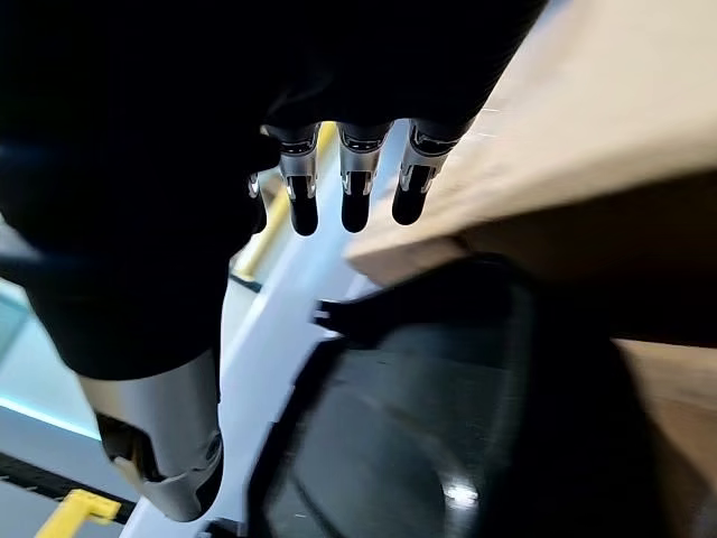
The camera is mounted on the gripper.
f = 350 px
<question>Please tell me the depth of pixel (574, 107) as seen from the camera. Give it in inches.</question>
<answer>It's roughly 6.2 inches from the lens.</answer>
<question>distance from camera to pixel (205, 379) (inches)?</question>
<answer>Roughly 3.2 inches.</answer>
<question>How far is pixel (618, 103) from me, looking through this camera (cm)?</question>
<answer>Looks like 13.5 centimetres.</answer>
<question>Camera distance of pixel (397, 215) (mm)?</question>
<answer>153 millimetres from the camera.</answer>
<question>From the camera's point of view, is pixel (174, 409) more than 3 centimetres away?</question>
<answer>Yes</answer>
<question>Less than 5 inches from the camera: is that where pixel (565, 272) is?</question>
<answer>No</answer>
